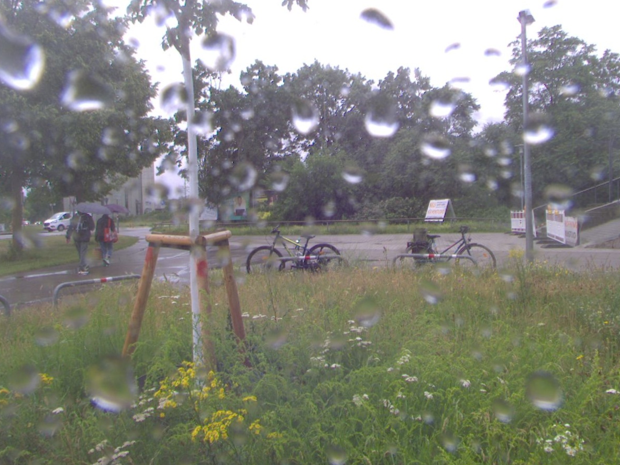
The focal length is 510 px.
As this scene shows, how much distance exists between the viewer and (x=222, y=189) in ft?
160

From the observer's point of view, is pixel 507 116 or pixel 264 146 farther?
pixel 264 146

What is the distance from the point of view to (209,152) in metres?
51.9

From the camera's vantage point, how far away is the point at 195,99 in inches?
134

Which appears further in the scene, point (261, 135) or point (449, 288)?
point (261, 135)

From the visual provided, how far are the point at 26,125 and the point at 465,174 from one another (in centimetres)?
3047

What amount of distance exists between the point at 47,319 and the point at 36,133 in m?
10.8

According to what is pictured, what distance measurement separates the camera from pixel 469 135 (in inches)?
1773

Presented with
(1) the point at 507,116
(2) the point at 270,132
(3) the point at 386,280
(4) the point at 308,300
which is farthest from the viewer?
(2) the point at 270,132

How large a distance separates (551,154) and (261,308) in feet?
143

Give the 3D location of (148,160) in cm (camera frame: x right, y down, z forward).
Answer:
(-928, -401, 2996)

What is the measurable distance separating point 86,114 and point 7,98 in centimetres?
435

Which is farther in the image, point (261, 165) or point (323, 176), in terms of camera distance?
point (261, 165)

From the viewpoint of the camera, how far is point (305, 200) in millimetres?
44219

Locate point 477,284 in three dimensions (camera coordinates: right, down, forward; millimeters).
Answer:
(2530, 740, 7639)

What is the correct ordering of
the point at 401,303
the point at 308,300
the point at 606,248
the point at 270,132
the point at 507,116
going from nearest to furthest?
1. the point at 401,303
2. the point at 308,300
3. the point at 606,248
4. the point at 507,116
5. the point at 270,132

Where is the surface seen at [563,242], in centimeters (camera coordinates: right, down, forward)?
(780, 30, 1552)

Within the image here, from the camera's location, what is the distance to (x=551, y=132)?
39550 mm

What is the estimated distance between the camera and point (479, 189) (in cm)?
3845

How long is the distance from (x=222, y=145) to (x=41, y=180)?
2566 cm

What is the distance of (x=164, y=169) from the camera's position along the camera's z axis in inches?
1918

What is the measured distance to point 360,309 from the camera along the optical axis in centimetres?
637

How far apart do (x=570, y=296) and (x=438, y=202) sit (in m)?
30.5
